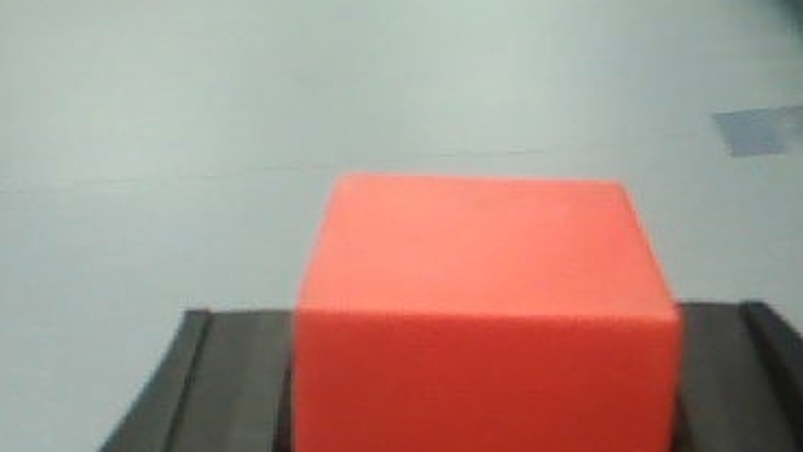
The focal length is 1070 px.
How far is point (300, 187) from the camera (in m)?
1.775
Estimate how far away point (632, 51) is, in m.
2.059
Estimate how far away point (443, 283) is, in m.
0.101
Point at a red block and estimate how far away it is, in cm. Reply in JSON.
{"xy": [489, 320], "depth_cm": 9.8}
